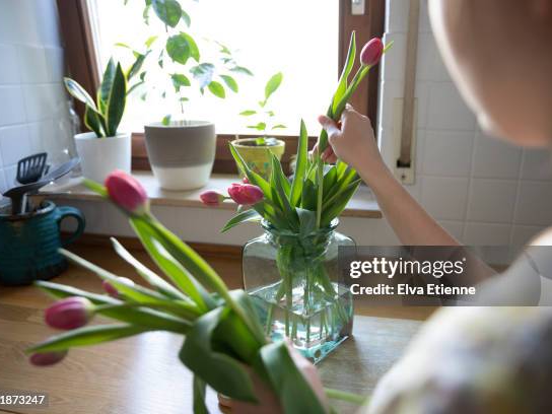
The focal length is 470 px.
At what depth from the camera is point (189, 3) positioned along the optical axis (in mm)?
1105

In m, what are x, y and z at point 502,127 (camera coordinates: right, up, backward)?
(0.10, 0.03, -0.20)

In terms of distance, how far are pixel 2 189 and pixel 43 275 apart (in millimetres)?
253

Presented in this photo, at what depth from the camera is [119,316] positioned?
281 millimetres

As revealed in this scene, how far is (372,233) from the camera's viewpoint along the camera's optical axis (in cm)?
100

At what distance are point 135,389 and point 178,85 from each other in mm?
654

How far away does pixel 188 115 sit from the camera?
1.20 meters

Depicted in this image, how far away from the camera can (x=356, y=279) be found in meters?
0.67

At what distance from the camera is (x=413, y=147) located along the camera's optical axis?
0.93 metres

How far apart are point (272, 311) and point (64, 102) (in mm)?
981

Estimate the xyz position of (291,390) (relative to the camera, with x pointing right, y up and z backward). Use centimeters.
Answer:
(1, -10, -27)

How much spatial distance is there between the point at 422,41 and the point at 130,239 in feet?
2.59

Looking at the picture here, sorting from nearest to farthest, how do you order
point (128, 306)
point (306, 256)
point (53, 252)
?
1. point (128, 306)
2. point (306, 256)
3. point (53, 252)

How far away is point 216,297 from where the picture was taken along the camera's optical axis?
0.32m

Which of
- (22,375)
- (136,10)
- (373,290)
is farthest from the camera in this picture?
(136,10)

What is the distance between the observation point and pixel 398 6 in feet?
2.85

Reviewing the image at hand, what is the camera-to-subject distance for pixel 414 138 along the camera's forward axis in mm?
927

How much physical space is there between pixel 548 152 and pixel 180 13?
3.00 feet

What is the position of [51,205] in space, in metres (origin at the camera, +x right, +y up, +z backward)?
(-0.47, 0.00, -0.98)

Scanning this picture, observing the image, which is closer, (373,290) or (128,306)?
(128,306)

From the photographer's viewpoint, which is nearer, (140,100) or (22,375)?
(22,375)

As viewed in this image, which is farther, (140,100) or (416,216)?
(140,100)
